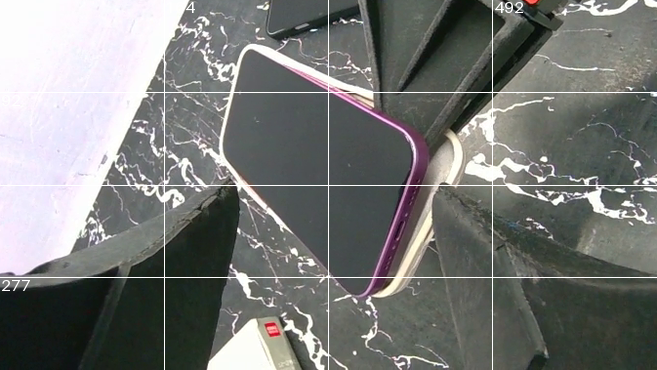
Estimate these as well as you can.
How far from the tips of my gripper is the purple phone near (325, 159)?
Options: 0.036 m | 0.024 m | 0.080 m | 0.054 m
0.036 m
